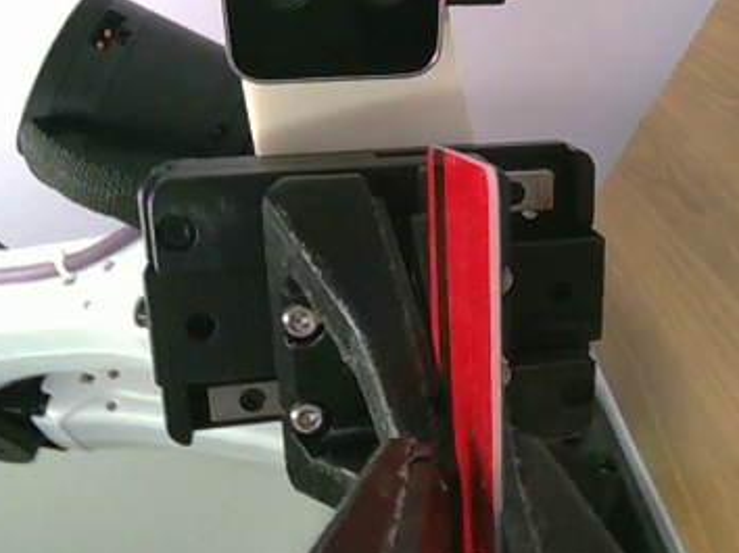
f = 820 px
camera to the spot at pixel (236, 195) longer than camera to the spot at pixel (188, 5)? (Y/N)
N
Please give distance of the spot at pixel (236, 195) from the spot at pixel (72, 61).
about 97 mm
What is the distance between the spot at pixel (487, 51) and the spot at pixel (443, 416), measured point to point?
about 597 mm
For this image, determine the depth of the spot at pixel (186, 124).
about 240 mm
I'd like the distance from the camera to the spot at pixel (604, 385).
about 555 mm
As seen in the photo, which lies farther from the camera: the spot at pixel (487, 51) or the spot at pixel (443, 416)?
the spot at pixel (487, 51)
